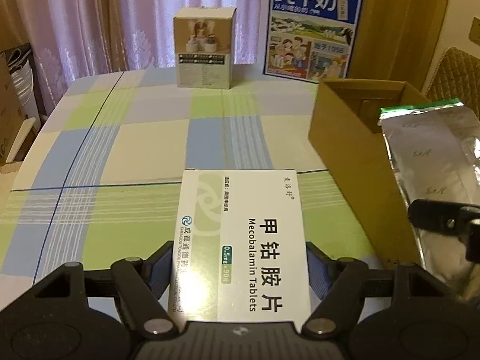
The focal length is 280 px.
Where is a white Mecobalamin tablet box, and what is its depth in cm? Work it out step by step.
Position in the image: (241, 240)
Edge pixels: (173, 241), (305, 249)
Size in the image = sqrt((305 - 173)**2 + (249 - 241)**2) = 132 px
Physical size ~ 6.8 cm
Distance = focal length * physical size / size in the image = 280 * 6.8 / 132 = 14.4 cm
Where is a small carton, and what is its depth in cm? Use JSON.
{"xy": [204, 48], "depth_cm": 57.5}
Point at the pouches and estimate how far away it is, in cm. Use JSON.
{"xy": [438, 173], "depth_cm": 15.9}
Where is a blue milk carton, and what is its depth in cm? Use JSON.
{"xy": [312, 28], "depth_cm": 59.8}
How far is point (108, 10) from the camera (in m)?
1.152
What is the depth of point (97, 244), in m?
0.342
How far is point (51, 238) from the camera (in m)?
0.337
